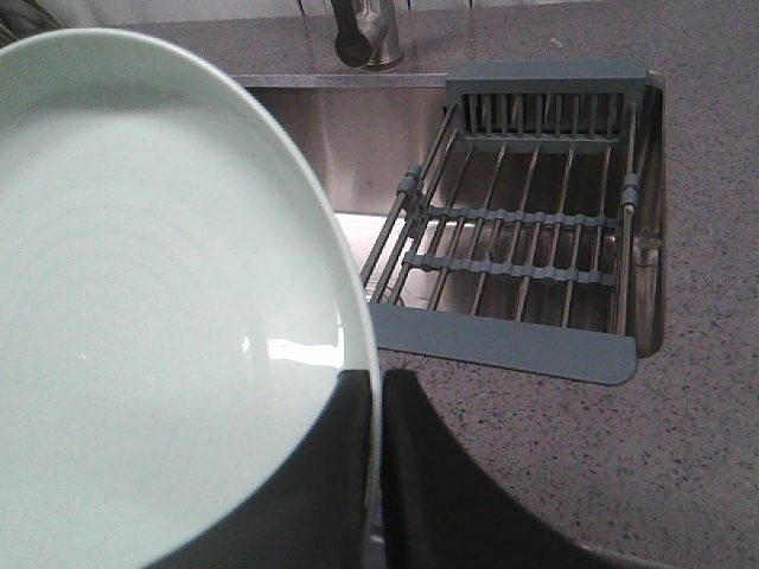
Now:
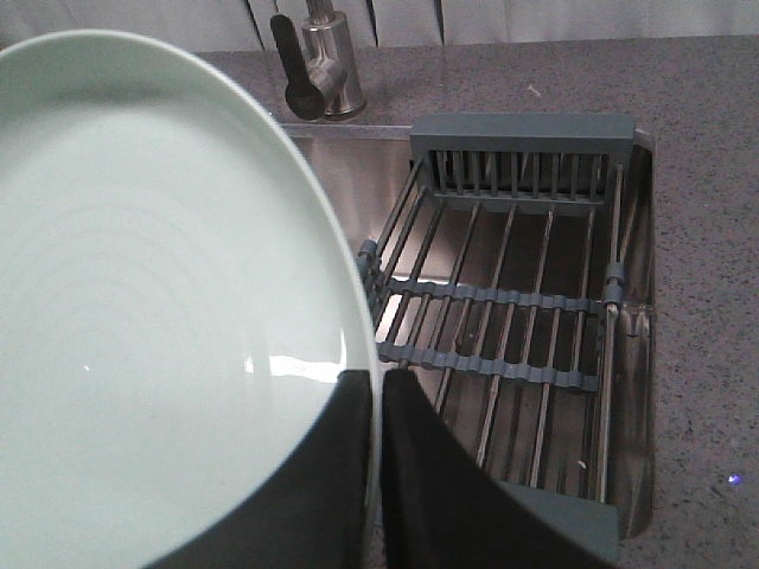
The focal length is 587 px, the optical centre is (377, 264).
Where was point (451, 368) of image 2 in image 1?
[486, 272]
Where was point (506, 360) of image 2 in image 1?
[535, 265]
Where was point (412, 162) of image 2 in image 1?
[445, 109]
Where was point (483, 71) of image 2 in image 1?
[509, 28]
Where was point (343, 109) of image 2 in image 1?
[383, 60]
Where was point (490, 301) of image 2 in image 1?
[518, 221]
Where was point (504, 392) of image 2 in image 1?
[532, 292]
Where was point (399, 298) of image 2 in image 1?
[436, 222]
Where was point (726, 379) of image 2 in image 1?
[724, 250]
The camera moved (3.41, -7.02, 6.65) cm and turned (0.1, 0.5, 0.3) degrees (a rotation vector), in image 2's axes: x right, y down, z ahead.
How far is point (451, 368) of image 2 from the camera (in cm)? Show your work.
Match in image 1: (486, 272)
Lens distortion: small
With the camera's turn undone = (486, 272) rotated by (-0.1, -0.5, -0.3) degrees = (481, 272)
Parallax in y = 272 - 368 = -96 px
Pixels from centre = 272 - 264 = 8 px
Depth = (focal length × move down - pixels from centre × move ahead) / parallax = (587 × (-7.02) - 8 × 6.65) / (-96) = (-4120.74 - 53.2) / (-96) = -4173.94 / (-96) = 43.5 cm
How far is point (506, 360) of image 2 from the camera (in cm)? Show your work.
Match in image 1: (535, 265)
Lens distortion: small
With the camera's turn undone = (535, 265) rotated by (-0.1, -0.5, -0.3) degrees = (530, 265)
Parallax in y = 265 - 360 = -95 px
Pixels from centre = 265 - 264 = 1 px
Depth = (focal length × move down - pixels from centre × move ahead) / parallax = (587 × (-7.02) - 1 × 6.65) / (-95) = (-4120.74 - 6.65) / (-95) = -4127.39 / (-95) = 43.4 cm
